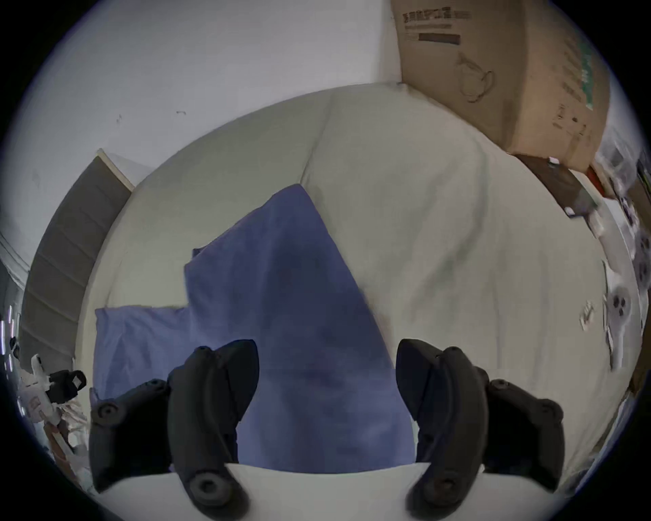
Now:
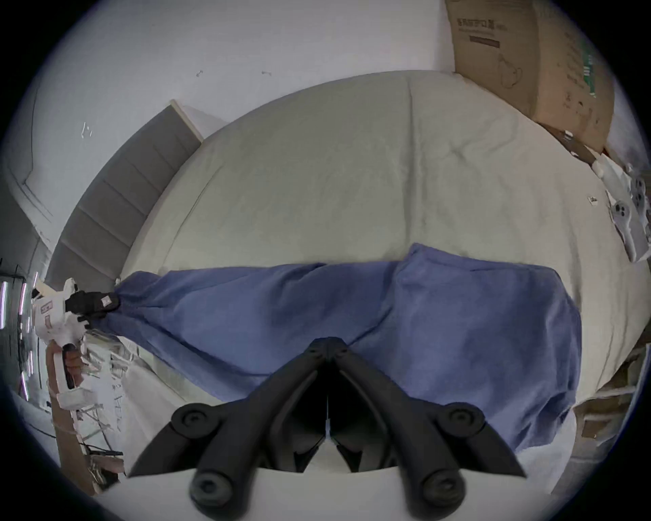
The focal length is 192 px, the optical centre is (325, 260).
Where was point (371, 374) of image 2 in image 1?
on the gripper
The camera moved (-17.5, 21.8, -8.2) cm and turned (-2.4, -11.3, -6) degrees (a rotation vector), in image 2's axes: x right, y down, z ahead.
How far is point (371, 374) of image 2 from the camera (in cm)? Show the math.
Match in image 1: it moves with the camera, so can't triangulate
Estimated depth ~ 7.0 cm
